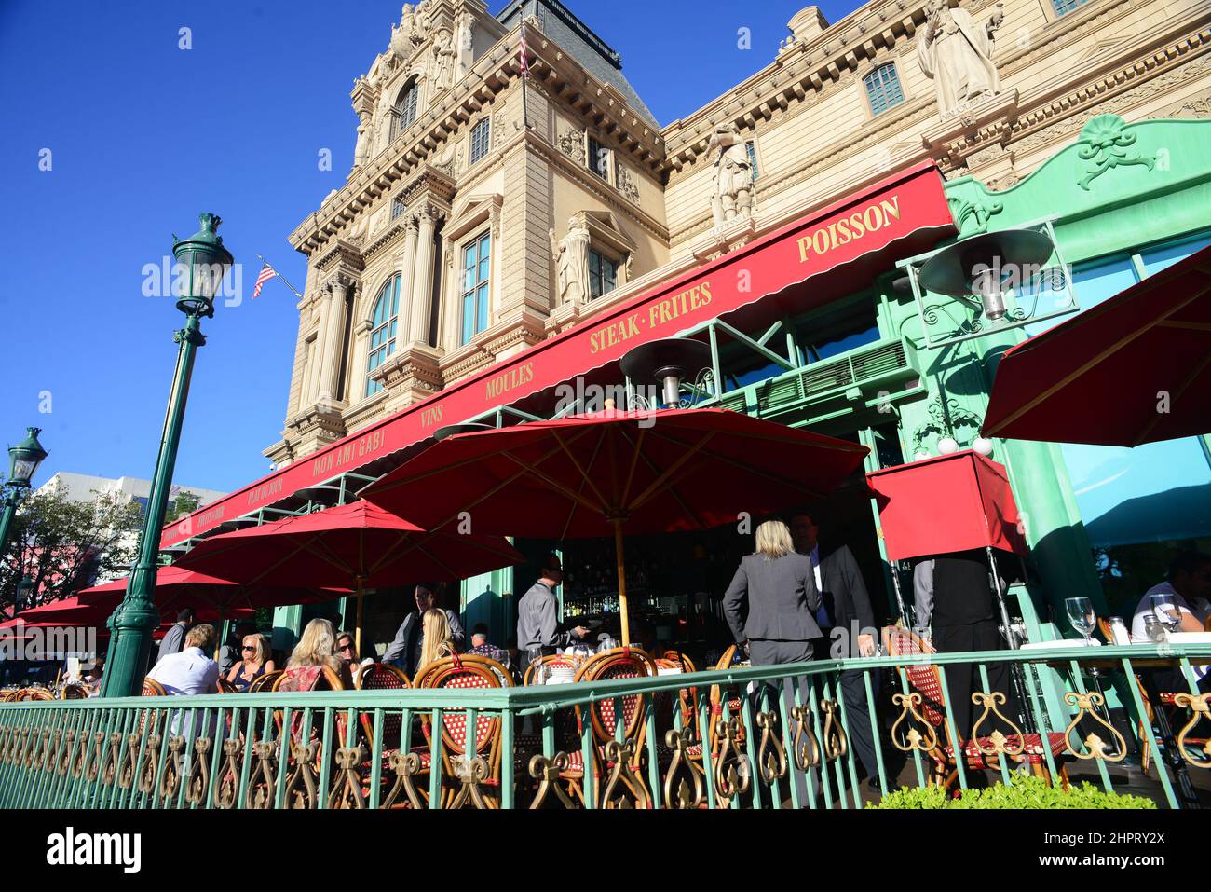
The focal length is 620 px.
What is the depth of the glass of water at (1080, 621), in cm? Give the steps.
Edge pixels: (1078, 597), (1086, 645)
True size: about 28.6 cm
Apparent size = sqrt((1086 - 1078)^2 + (645 - 597)^2) = 49 px
Distance = focal length * true size / apparent size = 620 * 28.6 / 49 = 361.9 cm
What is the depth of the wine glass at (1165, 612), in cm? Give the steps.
Edge pixels: (1173, 603), (1163, 629)
True size: about 19.2 cm
Apparent size = sqrt((1173 - 1163)^2 + (629 - 603)^2) = 28 px
Distance = focal length * true size / apparent size = 620 * 19.2 / 28 = 425.1 cm
